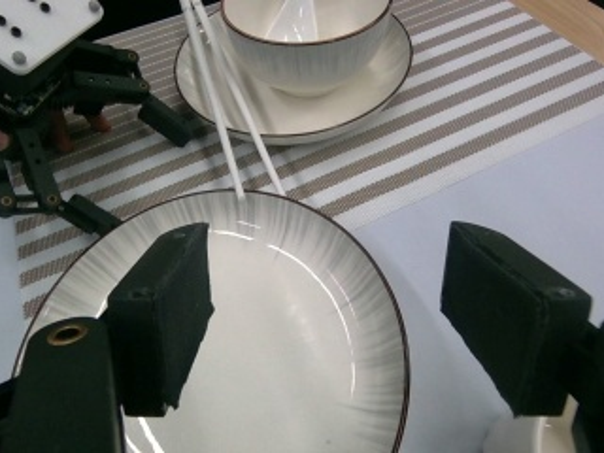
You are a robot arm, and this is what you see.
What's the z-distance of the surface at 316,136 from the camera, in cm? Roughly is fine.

Maybe 27 cm.

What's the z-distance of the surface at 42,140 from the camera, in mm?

Somewhere near 308 mm.

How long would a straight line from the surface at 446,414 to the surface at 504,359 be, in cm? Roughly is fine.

They're about 14 cm apart.

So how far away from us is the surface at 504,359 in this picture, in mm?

That's 79 mm.

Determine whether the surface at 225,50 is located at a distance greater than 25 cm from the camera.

yep

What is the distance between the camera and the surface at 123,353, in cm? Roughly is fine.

I'd say 7 cm.

